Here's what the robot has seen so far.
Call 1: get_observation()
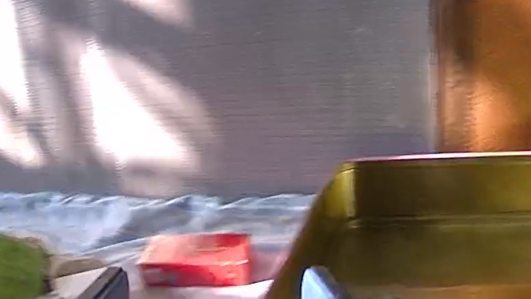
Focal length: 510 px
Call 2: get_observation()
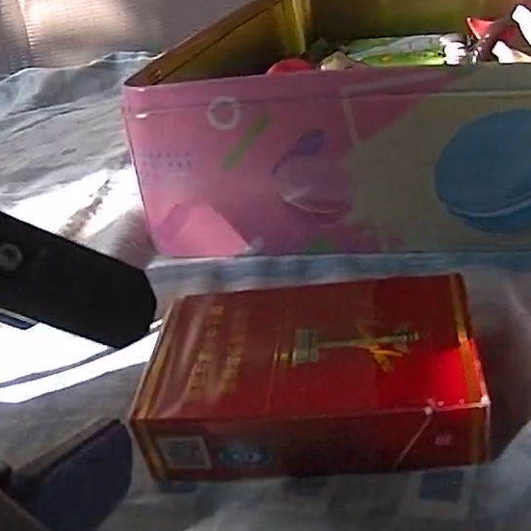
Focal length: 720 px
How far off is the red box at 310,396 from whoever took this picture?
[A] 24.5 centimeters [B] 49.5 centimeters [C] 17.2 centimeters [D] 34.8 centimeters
[C] 17.2 centimeters
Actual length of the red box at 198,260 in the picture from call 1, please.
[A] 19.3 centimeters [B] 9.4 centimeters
[B] 9.4 centimeters
